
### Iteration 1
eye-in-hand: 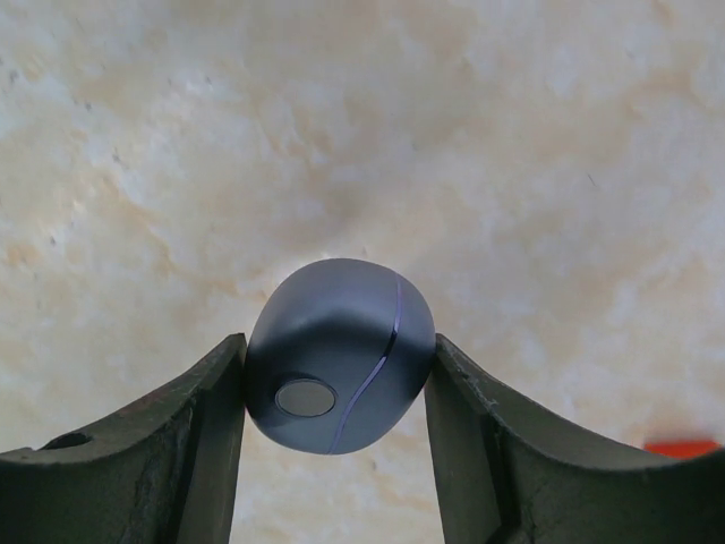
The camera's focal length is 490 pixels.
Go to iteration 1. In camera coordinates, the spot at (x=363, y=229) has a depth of 232 mm.
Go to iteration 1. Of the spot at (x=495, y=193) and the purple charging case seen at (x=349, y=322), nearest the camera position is the purple charging case seen at (x=349, y=322).

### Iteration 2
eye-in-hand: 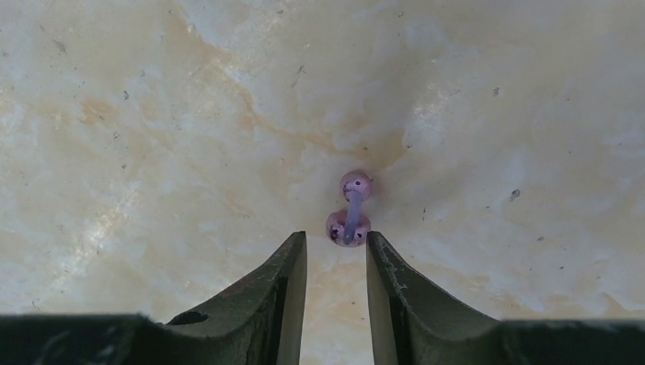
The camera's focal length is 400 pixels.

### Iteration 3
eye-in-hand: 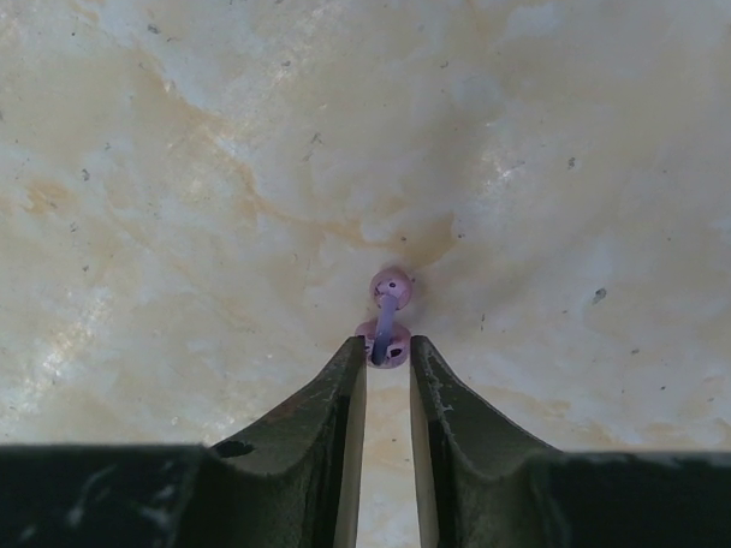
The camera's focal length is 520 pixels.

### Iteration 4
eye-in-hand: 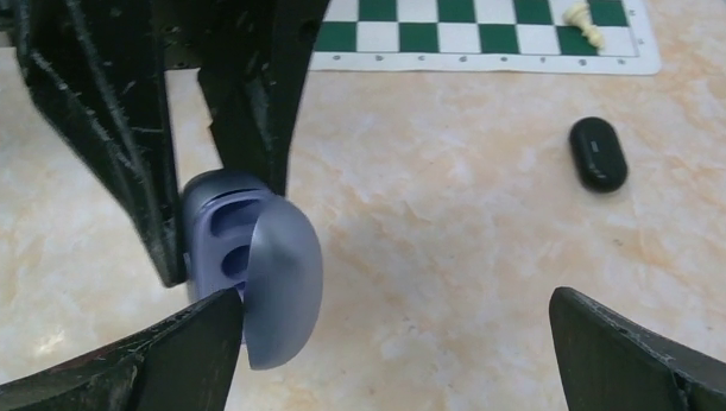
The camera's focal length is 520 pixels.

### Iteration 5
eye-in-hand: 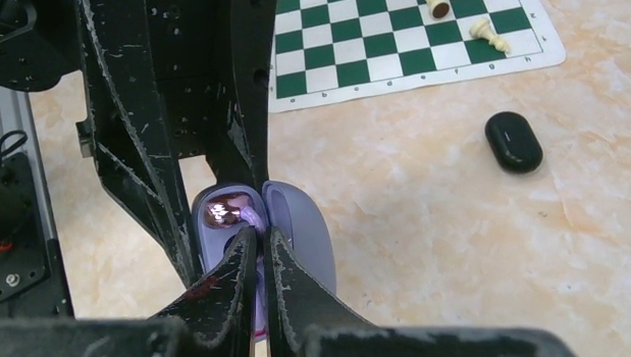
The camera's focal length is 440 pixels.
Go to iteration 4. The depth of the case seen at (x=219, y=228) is 154 mm.
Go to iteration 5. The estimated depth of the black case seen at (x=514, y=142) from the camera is 427 mm.
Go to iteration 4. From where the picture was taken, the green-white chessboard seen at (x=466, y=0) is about 494 mm away.
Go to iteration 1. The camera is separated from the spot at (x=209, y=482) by 95 mm.
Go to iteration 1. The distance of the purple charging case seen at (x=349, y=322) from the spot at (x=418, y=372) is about 26 mm.
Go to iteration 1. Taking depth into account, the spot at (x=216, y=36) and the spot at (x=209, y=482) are 171 mm apart.
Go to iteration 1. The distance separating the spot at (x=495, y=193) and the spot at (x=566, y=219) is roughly 42 mm.
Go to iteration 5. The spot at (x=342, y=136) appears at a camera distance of 487 mm.
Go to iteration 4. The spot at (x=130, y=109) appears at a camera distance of 140 mm.
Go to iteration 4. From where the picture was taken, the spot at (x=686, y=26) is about 479 mm away.
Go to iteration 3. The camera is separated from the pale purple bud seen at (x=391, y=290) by 159 mm.
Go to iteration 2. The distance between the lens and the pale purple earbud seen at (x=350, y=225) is 163 mm.
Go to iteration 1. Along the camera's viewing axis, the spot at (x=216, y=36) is 195 mm out.
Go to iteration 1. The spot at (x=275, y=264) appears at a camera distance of 230 mm.
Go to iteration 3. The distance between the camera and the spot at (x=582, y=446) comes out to 185 mm.
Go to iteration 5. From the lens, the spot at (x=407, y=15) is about 558 mm away.
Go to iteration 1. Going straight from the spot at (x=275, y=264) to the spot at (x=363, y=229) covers 44 mm.
